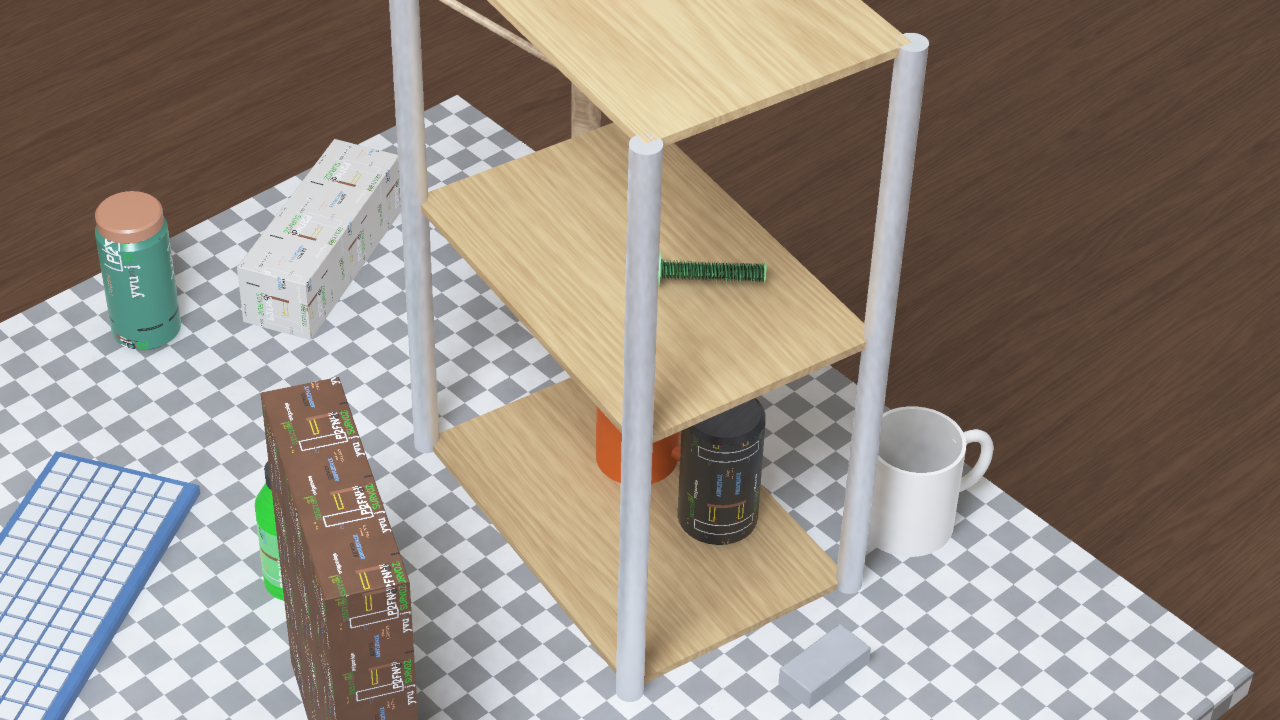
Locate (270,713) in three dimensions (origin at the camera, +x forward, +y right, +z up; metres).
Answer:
(1.871, -0.281, -0.269)

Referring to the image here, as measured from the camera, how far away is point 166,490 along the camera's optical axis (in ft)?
6.620

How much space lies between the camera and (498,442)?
2081 mm

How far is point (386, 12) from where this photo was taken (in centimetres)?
363.6

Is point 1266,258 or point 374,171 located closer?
point 374,171

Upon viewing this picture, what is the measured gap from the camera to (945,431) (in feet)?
6.553

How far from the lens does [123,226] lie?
6.807ft

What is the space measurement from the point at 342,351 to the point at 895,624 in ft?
1.832

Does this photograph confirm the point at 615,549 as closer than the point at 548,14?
No

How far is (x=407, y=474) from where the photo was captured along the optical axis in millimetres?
2061

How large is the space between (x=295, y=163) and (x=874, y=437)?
5.505 ft

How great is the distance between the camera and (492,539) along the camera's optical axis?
2.009 metres

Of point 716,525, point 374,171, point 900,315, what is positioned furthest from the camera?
point 900,315

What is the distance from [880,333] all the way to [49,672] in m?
0.681

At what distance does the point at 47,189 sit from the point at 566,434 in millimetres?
1459

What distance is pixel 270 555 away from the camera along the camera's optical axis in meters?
1.923

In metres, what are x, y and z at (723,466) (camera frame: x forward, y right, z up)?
(1.933, 0.066, -0.084)
